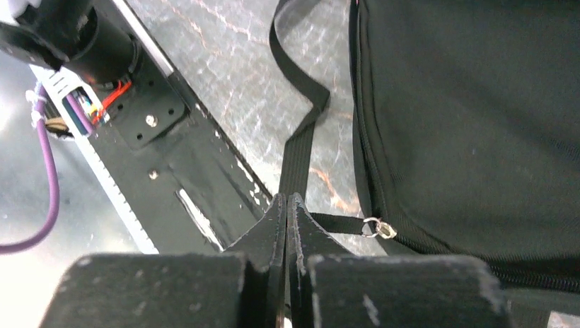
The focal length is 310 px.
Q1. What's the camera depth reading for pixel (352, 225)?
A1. 26 cm

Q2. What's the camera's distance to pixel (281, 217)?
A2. 11 cm

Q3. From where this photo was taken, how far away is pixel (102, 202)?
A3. 30 cm

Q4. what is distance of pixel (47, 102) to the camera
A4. 33 cm

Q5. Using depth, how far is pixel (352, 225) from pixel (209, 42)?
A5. 23 cm

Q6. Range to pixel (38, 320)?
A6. 29 cm

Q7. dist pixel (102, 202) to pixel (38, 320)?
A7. 13 cm

